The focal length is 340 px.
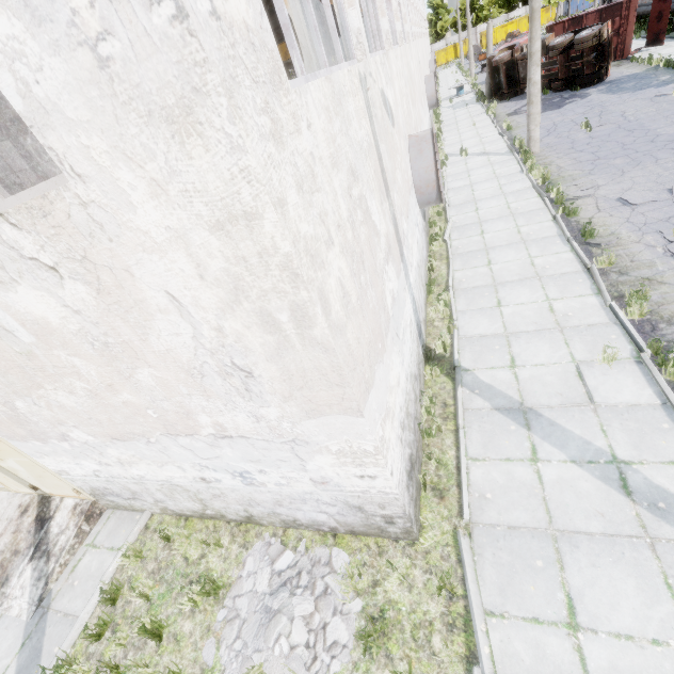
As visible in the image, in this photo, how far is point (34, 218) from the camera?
2.46 metres

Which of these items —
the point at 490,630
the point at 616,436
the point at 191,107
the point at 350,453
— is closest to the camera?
the point at 191,107

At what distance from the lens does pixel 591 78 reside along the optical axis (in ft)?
66.1

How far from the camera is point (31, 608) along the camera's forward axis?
19.5ft

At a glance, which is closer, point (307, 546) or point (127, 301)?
point (127, 301)

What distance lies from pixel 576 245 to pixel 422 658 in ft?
30.3

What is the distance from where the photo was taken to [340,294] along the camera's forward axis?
2.94 meters

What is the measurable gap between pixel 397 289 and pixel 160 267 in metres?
3.67

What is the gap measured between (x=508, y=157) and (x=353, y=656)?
18.5 meters

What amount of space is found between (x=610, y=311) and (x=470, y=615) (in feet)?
20.3

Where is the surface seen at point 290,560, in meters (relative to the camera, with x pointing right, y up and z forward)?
(-0.71, -3.41, 5.20)

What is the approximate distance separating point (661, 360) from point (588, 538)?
130 inches

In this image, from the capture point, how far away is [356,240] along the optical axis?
11.8ft

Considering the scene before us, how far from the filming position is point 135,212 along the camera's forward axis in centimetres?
225

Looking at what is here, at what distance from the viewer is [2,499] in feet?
26.1

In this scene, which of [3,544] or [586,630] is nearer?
[586,630]

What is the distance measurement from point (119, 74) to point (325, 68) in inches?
109

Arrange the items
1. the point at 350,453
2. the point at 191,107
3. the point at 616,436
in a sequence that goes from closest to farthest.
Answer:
1. the point at 191,107
2. the point at 350,453
3. the point at 616,436

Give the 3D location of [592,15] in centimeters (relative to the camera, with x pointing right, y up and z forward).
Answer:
(1712, 2156, 2297)

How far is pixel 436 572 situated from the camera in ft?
14.1

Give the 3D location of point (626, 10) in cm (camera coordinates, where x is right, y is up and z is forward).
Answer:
(1833, 2069, 2169)

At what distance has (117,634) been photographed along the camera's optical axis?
4.96m

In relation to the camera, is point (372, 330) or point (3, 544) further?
point (3, 544)
